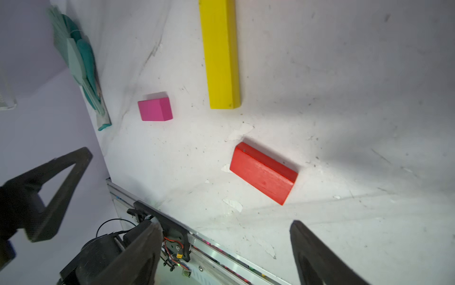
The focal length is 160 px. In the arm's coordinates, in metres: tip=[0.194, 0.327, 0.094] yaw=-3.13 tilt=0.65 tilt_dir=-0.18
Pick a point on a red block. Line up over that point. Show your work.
Red block: pixel (272, 178)
Going straight down, the gripper lands at: (269, 178)
Offset right in the image ≈ 0.003 m
Offset up in the image ≈ 0.001 m
Image right, in the arm's axes = (cos(yaw), sin(yaw)) = (cos(-3.13), sin(-3.13)) = (-1.000, -0.012)
Image up, in the arm's axes = (-sin(yaw), cos(yaw)) = (0.012, -1.000)
Move = offset right × image right + offset up × image up = 0.003 × (-1.000, -0.012) + 0.001 × (0.012, -1.000) = (-0.003, -0.001) m
Goal = tip + move = (0.194, 0.327) + (-0.003, -0.001) = (0.191, 0.326) m
Distance to move = √((-0.003)² + (-0.001)²) = 0.003 m
Lined up before moving (within 0.02 m)? 0.003 < 0.02, so yes
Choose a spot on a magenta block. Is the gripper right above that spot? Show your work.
Magenta block: pixel (154, 109)
Going straight down, the gripper lands at: (269, 178)
Offset right in the image ≈ -0.169 m
Offset up in the image ≈ 0.040 m
Image right, in the arm's axes = (cos(yaw), sin(yaw)) = (cos(-3.13), sin(-3.13)) = (-1.000, -0.012)
Image up, in the arm's axes = (-sin(yaw), cos(yaw)) = (0.012, -1.000)
Move = offset right × image right + offset up × image up = -0.169 × (-1.000, -0.012) + 0.040 × (0.012, -1.000) = (0.169, -0.038) m
Goal = tip + move = (0.194, 0.327) + (0.169, -0.038) = (0.363, 0.289) m
Distance to move = √(0.169² + (-0.038)²) = 0.173 m
Lined up (within 0.02 m)? 0.173 ≥ 0.02, so no
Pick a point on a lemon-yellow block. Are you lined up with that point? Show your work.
Lemon-yellow block: pixel (218, 26)
Going straight down, the gripper lands at: (269, 178)
Offset right in the image ≈ -0.055 m
Offset up in the image ≈ 0.117 m
Image right, in the arm's axes = (cos(yaw), sin(yaw)) = (cos(-3.13), sin(-3.13)) = (-1.000, -0.012)
Image up, in the arm's axes = (-sin(yaw), cos(yaw)) = (0.012, -1.000)
Move = offset right × image right + offset up × image up = -0.055 × (-1.000, -0.012) + 0.117 × (0.012, -1.000) = (0.056, -0.116) m
Goal = tip + move = (0.194, 0.327) + (0.056, -0.116) = (0.250, 0.211) m
Distance to move = √(0.056² + (-0.116)²) = 0.129 m
Lined up (within 0.02 m)? 0.129 ≥ 0.02, so no
